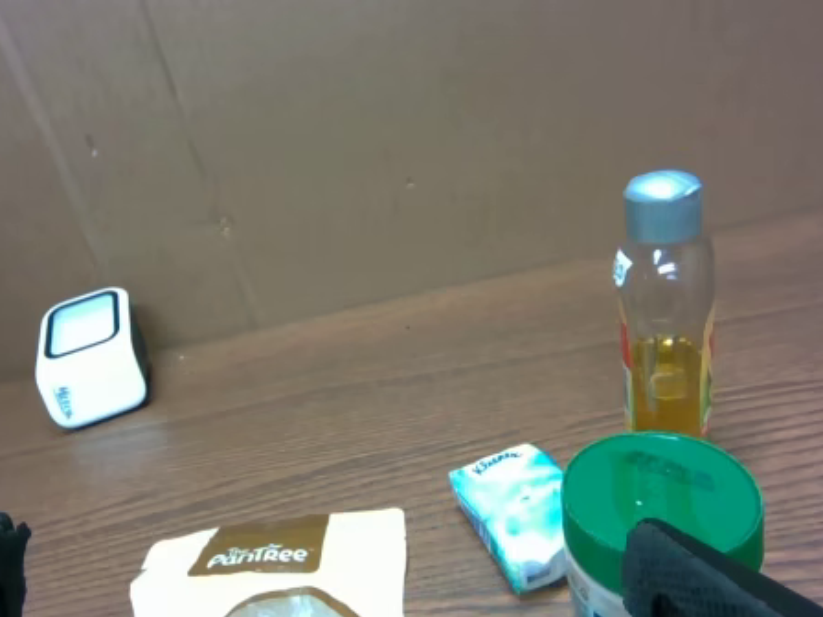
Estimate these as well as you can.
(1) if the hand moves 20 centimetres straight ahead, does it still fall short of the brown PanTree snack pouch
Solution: No.
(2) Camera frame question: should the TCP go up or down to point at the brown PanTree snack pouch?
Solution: down
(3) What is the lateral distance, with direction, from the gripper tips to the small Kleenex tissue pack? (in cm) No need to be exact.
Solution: right 9
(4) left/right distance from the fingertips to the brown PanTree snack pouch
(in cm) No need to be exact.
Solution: left 3
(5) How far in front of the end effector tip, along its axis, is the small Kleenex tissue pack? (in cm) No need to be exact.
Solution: 18
